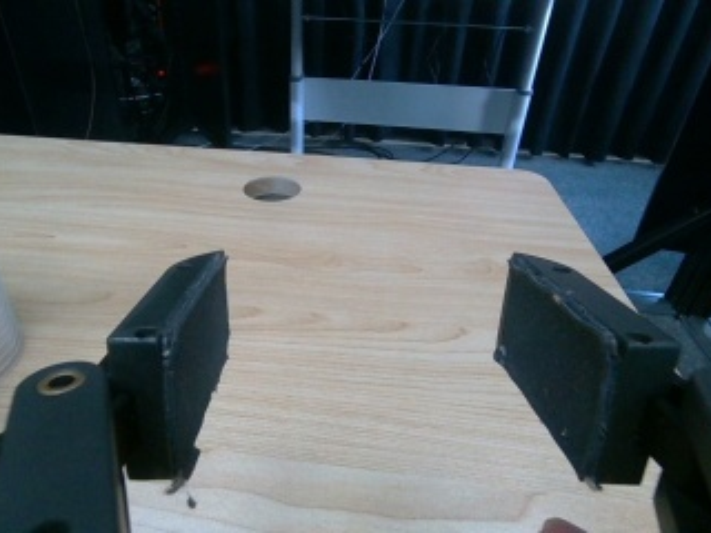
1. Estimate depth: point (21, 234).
33.0 cm.
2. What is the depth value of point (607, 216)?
175.0 cm.
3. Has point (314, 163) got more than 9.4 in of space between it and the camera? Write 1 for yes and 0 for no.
1
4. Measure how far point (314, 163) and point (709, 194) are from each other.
114.3 cm.
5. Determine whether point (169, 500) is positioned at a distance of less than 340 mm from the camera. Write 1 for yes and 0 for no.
1
